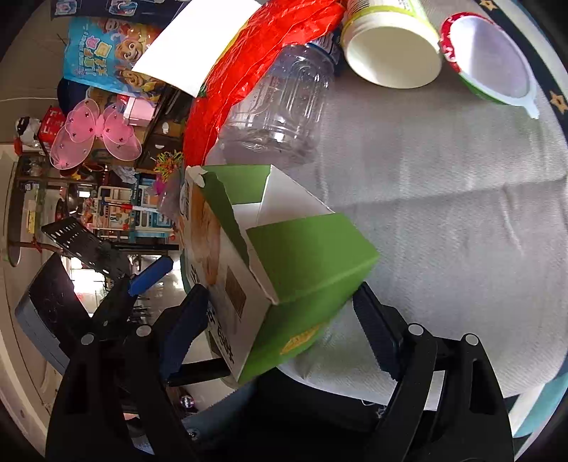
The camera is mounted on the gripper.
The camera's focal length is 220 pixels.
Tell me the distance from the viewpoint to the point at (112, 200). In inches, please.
approx. 67.2 inches
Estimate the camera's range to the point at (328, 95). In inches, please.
approx. 5.4 inches
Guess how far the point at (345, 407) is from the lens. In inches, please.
approx. 5.8 inches
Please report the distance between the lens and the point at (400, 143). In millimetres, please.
approx. 102 millimetres
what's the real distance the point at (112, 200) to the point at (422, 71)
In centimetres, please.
approx. 241.7 centimetres
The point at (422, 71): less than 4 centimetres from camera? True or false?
false
